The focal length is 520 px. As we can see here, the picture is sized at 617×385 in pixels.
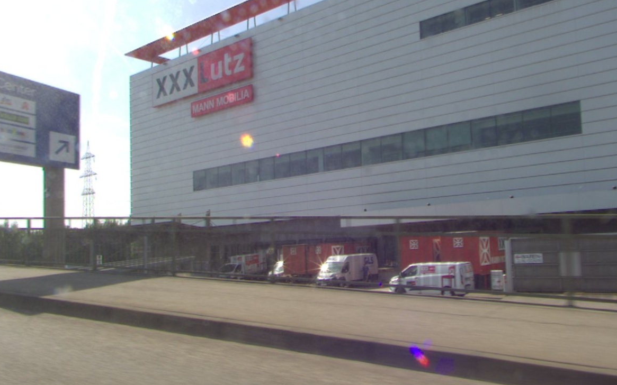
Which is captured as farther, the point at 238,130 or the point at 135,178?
the point at 135,178

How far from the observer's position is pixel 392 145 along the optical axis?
5003 cm

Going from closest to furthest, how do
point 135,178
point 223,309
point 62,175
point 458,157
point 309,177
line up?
point 223,309 → point 62,175 → point 458,157 → point 309,177 → point 135,178

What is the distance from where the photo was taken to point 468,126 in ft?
143

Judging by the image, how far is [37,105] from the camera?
1327 cm

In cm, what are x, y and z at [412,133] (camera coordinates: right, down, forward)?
(929, -507, 4642)

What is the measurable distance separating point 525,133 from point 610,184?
717 centimetres

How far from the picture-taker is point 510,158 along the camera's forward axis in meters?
41.0

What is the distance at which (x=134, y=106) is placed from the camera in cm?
7387

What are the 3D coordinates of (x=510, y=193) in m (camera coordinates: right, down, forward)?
(16.07, 0.13, 40.78)

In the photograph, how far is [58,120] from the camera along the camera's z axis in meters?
13.7

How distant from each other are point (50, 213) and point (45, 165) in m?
1.21

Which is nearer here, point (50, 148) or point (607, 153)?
point (50, 148)

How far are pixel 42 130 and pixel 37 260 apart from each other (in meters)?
3.14

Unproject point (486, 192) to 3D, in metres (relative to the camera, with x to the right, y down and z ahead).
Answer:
(14.53, 0.03, 41.98)

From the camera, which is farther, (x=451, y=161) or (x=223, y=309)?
(x=451, y=161)

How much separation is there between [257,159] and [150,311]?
51.8 meters

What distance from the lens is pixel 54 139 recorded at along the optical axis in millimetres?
13604

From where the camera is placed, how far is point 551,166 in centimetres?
3905

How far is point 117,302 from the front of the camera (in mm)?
7635

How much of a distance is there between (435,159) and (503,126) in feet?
20.3

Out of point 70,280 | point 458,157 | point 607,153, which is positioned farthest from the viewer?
point 458,157

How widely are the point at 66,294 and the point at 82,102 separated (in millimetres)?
7491
